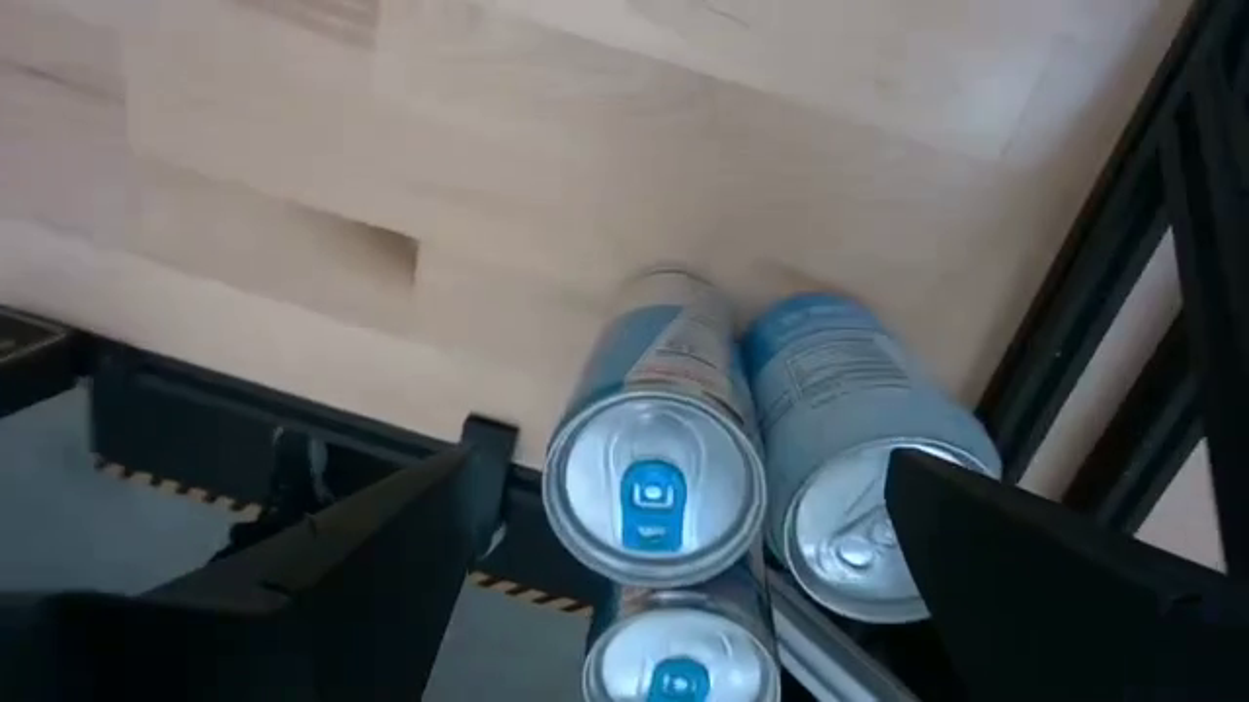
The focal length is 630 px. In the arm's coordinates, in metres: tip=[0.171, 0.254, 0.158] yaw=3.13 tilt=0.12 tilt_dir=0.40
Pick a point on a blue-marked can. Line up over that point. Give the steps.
Blue-marked can: at (851, 406)
Going straight down, the gripper lands at: (698, 244)
Offset right in the image ≈ 0.040 m
Offset up in the image ≈ -0.015 m
Image right, in the arm's axes = (cos(yaw), sin(yaw)) = (cos(3.13), sin(3.13)) = (-1.000, 0.012)
Image up, in the arm's axes = (-sin(yaw), cos(yaw)) = (-0.012, -1.000)
Move = offset right * image right + offset up * image up = 0.040 * (-1.000, 0.012) + (-0.015) * (-0.012, -1.000) = (-0.040, 0.015) m
Target = tip + move = (0.171, 0.254) + (-0.040, 0.015) = (0.131, 0.269) m
Length of the move = sqrt((-0.040)^2 + 0.015^2) = 0.043 m
Already lined up (within 0.02 m)? 0.043 >= 0.02, so no
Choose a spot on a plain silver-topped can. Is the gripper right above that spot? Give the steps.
Plain silver-topped can: at (684, 642)
Going straight down, the gripper lands at: (698, 244)
Offset right in the image ≈ 0.001 m
Offset up in the image ≈ -0.073 m
Image right, in the arm's axes = (cos(yaw), sin(yaw)) = (cos(3.13), sin(3.13)) = (-1.000, 0.012)
Image up, in the arm's axes = (-sin(yaw), cos(yaw)) = (-0.012, -1.000)
Move = offset right * image right + offset up * image up = 0.001 * (-1.000, 0.012) + (-0.073) * (-0.012, -1.000) = (0.000, 0.073) m
Target = tip + move = (0.171, 0.254) + (0.000, 0.073) = (0.171, 0.327) m
Length of the move = sqrt(0.000^2 + 0.073^2) = 0.073 m
Lined up (within 0.02 m)? 0.073 >= 0.02, so no
